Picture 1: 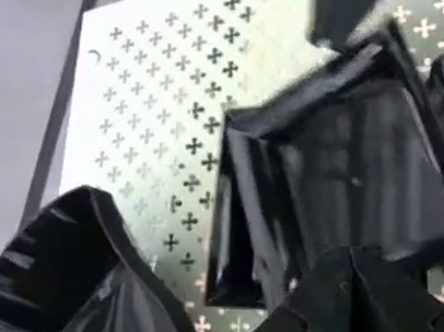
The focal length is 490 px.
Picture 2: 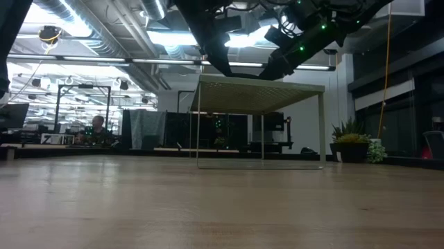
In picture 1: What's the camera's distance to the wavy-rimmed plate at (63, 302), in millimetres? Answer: The wavy-rimmed plate at (63, 302) sits about 198mm away.
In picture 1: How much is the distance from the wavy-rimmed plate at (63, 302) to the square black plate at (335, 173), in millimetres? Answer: Approximately 118mm.
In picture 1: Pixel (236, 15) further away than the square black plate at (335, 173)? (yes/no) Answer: yes
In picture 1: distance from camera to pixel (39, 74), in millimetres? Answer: 2013mm, roughly.
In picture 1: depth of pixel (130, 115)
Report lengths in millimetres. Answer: The depth is 239mm.
